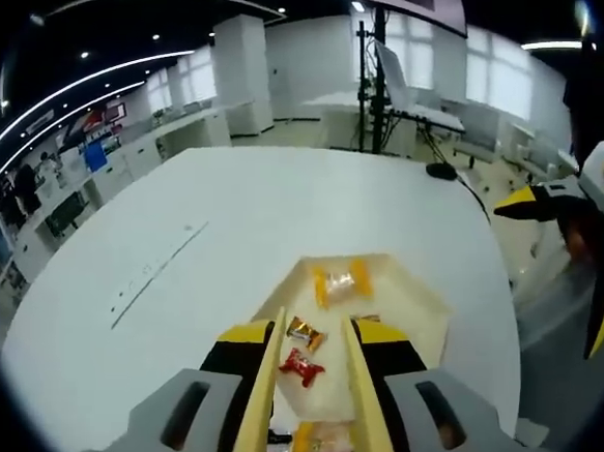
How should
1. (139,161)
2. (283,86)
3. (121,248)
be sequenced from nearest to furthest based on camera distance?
(121,248) → (139,161) → (283,86)

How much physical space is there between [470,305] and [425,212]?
22.1 centimetres

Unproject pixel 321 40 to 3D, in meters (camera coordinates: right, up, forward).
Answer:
(0.343, 3.608, 3.112)

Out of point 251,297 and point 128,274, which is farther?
point 128,274

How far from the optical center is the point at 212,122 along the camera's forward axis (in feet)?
8.331

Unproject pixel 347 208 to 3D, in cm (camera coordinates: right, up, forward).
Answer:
(8.9, 3.5, 42.3)

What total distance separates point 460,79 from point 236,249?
4.800 m

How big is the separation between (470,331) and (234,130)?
4582 millimetres

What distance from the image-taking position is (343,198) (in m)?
0.453

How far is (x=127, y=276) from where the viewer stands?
0.315 metres

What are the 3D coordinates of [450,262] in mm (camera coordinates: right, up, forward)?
(234, -57, 286)

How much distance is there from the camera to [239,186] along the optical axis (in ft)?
1.773

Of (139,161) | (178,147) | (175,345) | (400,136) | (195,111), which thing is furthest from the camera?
(195,111)

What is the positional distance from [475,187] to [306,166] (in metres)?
2.290

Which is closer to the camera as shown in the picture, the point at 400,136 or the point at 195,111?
the point at 400,136

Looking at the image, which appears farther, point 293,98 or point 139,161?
point 293,98

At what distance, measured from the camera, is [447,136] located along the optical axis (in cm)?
313.8

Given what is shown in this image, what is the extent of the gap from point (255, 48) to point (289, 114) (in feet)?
5.564

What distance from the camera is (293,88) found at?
12.849 feet

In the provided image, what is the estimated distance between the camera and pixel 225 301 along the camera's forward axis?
10.82 inches

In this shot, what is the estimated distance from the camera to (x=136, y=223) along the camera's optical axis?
0.458 metres

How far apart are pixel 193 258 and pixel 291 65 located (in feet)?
15.350

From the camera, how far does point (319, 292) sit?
0.260 meters
